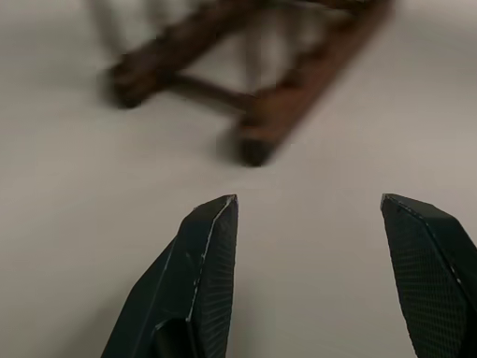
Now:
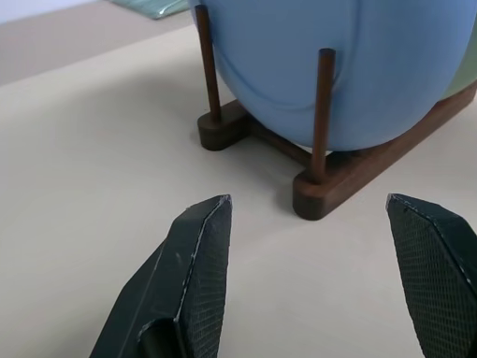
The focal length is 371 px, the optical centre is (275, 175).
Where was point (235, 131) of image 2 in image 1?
[151, 81]
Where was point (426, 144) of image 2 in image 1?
[357, 67]
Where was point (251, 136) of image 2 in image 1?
[171, 84]
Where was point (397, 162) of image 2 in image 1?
[332, 89]
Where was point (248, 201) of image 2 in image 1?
[185, 157]
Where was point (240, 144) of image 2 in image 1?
[161, 95]
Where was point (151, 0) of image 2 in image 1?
out of view
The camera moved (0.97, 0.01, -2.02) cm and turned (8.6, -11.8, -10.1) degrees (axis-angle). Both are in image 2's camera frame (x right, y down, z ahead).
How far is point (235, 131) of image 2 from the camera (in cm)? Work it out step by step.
In image 1: (151, 81)
Lens distortion: small
With the camera's turn undone = (151, 81) rotated by (-8.6, 11.8, 10.1) degrees = (246, 129)
Parallax in x = 246 - 235 = 11 px
Pixels from centre = 246 - 275 = -29 px
Depth = (focal length * move right - pixels from centre * move ahead) / parallax = (371 * 0.97 - (-29) * (-2.02)) / 11 = (359.87 - 58.58) / 11 = 301.29 / 11 = 27.4 cm
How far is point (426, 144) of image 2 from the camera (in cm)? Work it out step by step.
In image 1: (357, 67)
Lens distortion: small
With the camera's turn undone = (357, 67) rotated by (-8.6, 11.8, 10.1) degrees = (452, 143)
Parallax in x = 452 - 426 = 26 px
Pixels from centre = 452 - 275 = 177 px
Depth = (focal length * move right - pixels from centre * move ahead) / parallax = (371 * 0.97 - 177 * (-2.02)) / 26 = (359.87 - (-357.54)) / 26 = 717.41 / 26 = 27.6 cm
